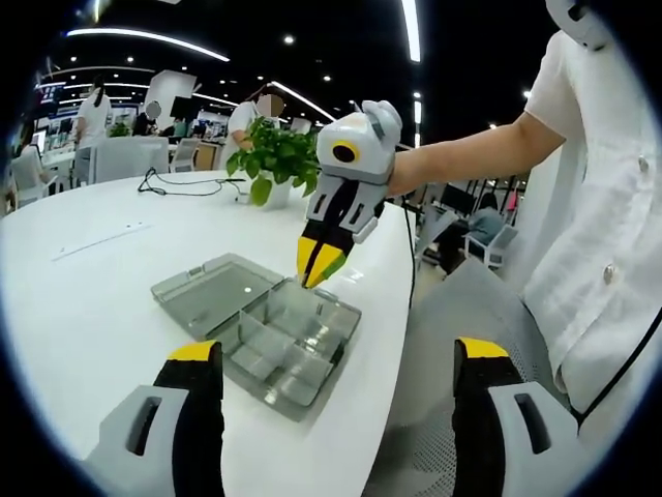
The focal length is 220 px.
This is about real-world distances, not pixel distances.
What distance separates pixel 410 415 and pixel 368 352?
10.8cm

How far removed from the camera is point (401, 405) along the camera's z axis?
202 millimetres

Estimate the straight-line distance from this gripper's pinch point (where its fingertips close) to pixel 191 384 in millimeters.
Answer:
83

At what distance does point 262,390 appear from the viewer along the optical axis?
0.149 metres

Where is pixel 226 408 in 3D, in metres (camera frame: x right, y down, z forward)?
(-0.102, 0.150, 0.143)

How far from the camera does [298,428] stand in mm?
149

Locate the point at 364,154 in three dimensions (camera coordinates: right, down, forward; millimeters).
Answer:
(27, -87, 191)

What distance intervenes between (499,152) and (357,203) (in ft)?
0.781

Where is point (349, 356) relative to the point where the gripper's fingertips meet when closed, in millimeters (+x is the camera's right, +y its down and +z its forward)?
(14, 81, 140)

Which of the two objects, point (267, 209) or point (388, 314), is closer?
point (388, 314)

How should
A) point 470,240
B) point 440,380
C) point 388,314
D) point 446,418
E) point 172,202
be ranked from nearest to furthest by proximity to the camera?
point 446,418
point 440,380
point 388,314
point 172,202
point 470,240

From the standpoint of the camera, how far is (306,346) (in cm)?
25.3

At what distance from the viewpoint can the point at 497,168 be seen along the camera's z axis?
246mm

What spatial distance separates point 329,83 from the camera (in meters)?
3.715

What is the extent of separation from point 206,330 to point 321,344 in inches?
5.65

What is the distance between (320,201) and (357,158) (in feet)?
0.212

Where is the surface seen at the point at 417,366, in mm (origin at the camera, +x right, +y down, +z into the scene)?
(114, 164, 256)

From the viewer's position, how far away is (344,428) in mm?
160

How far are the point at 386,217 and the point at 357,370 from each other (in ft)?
3.283

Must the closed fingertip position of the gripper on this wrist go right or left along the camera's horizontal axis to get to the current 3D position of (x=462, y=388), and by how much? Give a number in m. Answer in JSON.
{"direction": "right", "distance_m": 0.048}

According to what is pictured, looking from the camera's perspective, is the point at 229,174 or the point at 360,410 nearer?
the point at 360,410

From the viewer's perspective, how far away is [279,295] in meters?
0.287

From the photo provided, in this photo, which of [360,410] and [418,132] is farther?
[418,132]

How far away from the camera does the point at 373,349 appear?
10.95 inches

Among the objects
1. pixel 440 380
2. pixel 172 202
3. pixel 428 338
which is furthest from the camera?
pixel 172 202

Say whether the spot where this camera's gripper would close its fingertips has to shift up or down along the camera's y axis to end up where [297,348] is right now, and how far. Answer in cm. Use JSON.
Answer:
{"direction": "down", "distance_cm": 3.8}

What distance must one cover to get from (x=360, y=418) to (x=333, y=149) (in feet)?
0.898
